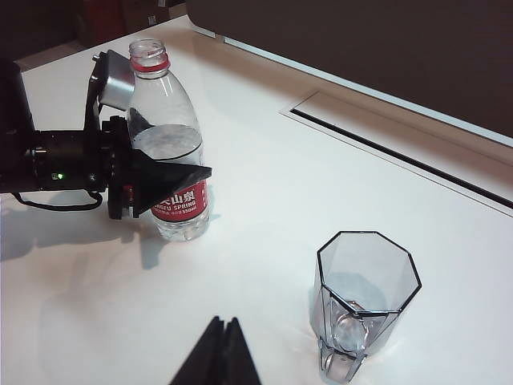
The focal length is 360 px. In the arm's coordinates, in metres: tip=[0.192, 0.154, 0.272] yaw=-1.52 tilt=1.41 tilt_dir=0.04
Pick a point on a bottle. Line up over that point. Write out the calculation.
Bottle: pixel (161, 116)
Spot straight below the gripper: below the image
Error right in the image ≈ -0.081 m
Error up in the image ≈ 0.236 m
Image right, in the arm's axes = (cos(yaw), sin(yaw)) = (cos(-1.52), sin(-1.52)) = (0.051, -0.999)
Image up, in the arm's axes = (-sin(yaw), cos(yaw)) = (0.999, 0.051)
Move = error right × image right + error up × image up = -0.081 × (0.051, -0.999) + 0.236 × (0.999, 0.051) = (0.232, 0.093) m
Target = tip + move = (0.192, 0.154) + (0.232, 0.093) = (0.424, 0.247) m
Distance to move = √(0.232² + 0.093²) = 0.250 m
Lined up to begin with (within 0.02 m)? 0.250 ≥ 0.02, so no
